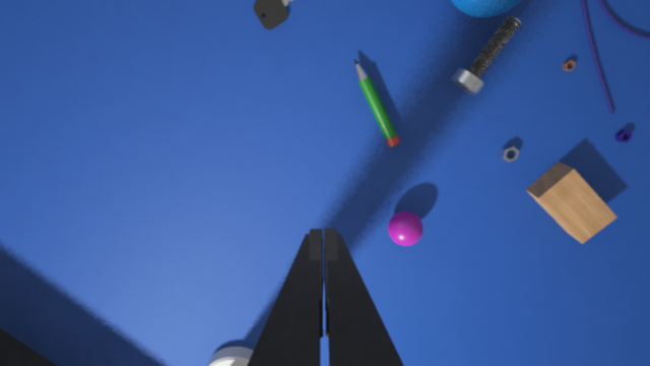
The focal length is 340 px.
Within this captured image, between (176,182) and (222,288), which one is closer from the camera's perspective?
(176,182)

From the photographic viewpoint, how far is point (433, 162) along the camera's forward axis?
0.39 metres

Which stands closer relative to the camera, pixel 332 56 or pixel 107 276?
pixel 332 56

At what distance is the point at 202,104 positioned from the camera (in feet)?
1.20

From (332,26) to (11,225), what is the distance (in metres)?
0.44

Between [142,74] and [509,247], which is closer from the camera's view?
[142,74]

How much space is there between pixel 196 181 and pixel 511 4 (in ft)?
1.16

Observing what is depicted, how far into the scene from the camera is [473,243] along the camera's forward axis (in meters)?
0.43

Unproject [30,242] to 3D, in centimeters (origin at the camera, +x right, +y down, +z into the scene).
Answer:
(-35.9, 7.3, 42.1)

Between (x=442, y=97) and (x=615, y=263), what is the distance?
0.33m

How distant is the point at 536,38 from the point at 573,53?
0.04m

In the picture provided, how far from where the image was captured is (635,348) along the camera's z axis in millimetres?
503

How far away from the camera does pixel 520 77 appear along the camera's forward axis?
361 millimetres

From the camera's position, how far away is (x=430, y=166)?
395 mm

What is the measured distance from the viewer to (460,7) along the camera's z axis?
302 mm

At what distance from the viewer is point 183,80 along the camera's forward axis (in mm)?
356

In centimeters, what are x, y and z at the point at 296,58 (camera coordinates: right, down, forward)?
(-2.9, -12.6, 35.0)
